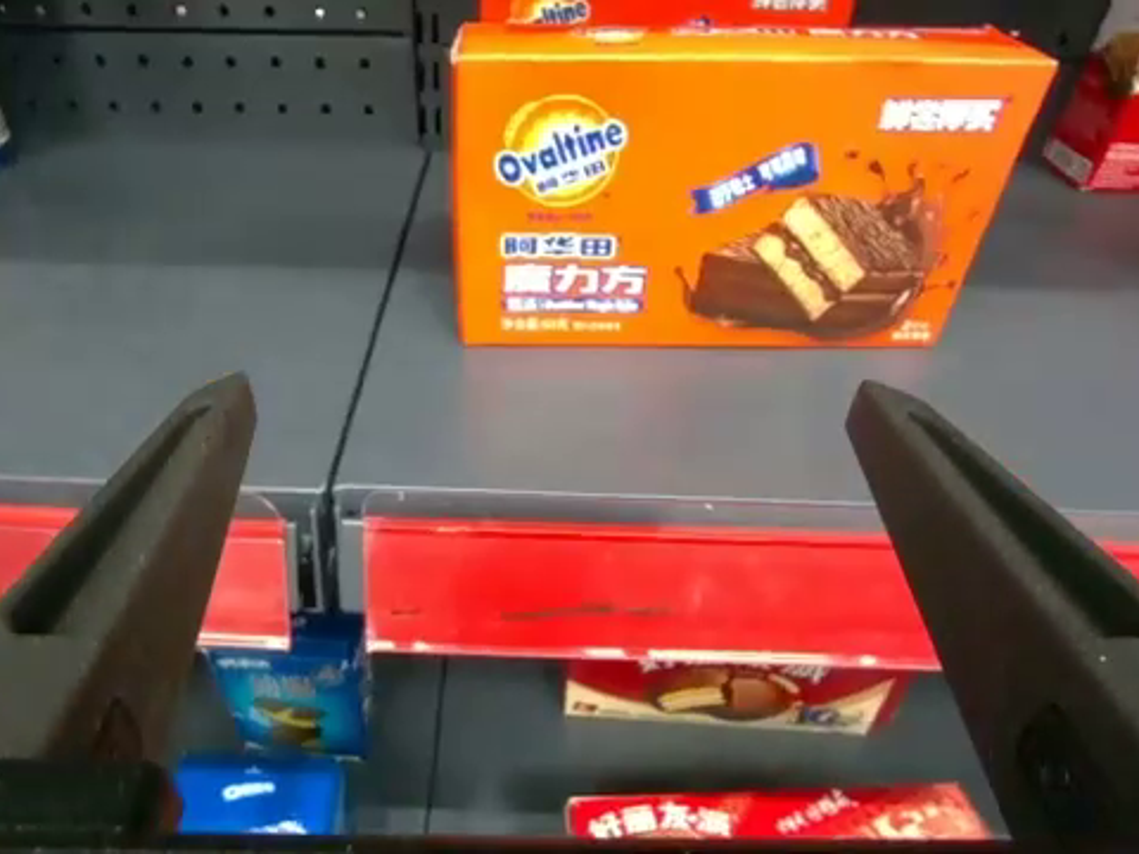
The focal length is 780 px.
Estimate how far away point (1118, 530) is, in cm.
22.7
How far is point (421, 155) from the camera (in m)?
0.423
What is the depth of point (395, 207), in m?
0.371
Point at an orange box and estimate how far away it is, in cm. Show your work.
Pixel: (729, 186)
Edge pixels: (455, 184), (1003, 189)
Span in pixels = √((1003 − 455)² + (189 − 184)²) = 548 px
Physical span ≈ 17.6 cm
Distance = focal length × physical span / span in pixels = 780 × 17.6 / 548 = 25.1 cm
